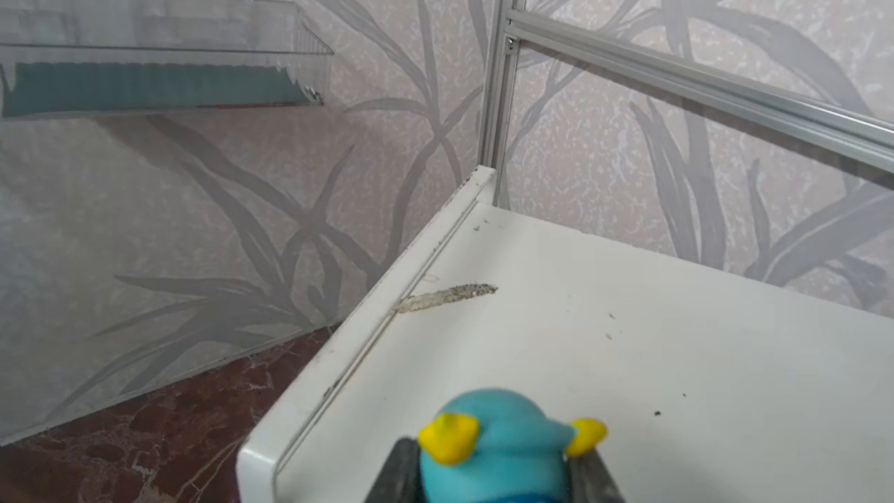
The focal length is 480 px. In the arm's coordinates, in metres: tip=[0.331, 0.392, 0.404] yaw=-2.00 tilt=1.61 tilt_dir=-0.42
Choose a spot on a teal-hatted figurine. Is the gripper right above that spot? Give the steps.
Teal-hatted figurine: at (498, 459)
Going straight down, the gripper lands at: (482, 461)
Gap right in the picture ≈ 0.001 m
Gap up in the picture ≈ -0.007 m
Picture right, in the arm's axes = (cos(yaw), sin(yaw)) = (cos(-2.00), sin(-2.00)) = (-0.416, -0.909)
Picture up, in the arm's axes = (-sin(yaw), cos(yaw)) = (0.909, -0.416)
Move = gap right * picture right + gap up * picture up = 0.001 * (-0.416, -0.909) + (-0.007) * (0.909, -0.416) = (-0.007, 0.002) m
Goal = tip + move = (0.331, 0.392) + (-0.007, 0.002) = (0.324, 0.394) m
Length of the move = sqrt((-0.007)^2 + 0.002^2) = 0.007 m
Lined up (within 0.02 m)? 0.007 < 0.02, so yes
